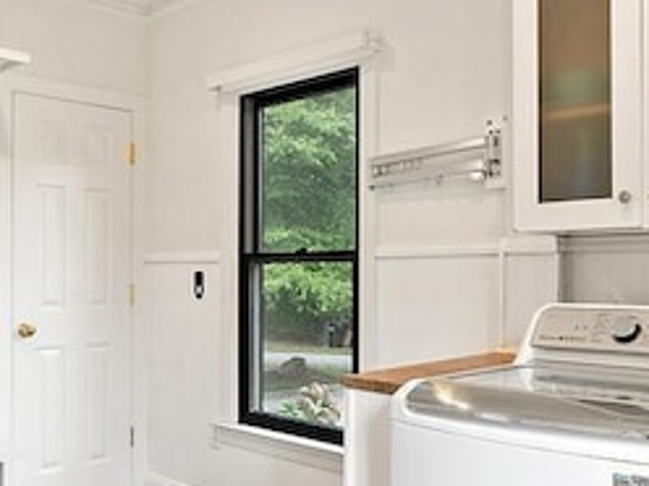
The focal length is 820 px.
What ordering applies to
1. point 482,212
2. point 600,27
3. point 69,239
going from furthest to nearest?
point 69,239, point 482,212, point 600,27

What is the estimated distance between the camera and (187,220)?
4.01 meters

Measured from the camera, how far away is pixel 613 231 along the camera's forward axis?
7.13ft

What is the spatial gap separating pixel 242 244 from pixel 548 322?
6.14 feet

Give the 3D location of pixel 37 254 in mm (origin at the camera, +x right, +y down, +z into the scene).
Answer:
(-1333, 65, 3883)

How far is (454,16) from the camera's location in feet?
9.37

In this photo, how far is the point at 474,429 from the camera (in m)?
1.57

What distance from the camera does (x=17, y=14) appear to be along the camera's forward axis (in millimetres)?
3899

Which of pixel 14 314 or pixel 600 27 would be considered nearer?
pixel 600 27

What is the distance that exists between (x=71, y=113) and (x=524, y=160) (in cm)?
255

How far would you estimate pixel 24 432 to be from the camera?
12.5 feet

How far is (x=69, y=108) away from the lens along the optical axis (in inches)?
158

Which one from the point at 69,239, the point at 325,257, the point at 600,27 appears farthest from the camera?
the point at 69,239

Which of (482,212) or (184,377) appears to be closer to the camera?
(482,212)

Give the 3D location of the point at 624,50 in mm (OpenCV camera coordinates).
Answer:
(725, -460, 2006)

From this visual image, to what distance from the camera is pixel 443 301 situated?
2.82 meters

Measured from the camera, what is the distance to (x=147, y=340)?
13.8 feet

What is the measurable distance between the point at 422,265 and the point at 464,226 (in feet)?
0.74

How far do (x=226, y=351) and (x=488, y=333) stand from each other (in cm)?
146

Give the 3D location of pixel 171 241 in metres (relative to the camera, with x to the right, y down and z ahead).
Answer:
(-0.75, 0.00, 4.10)

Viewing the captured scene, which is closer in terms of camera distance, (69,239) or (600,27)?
(600,27)

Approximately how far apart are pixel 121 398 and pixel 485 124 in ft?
7.93

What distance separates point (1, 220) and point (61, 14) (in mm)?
1040
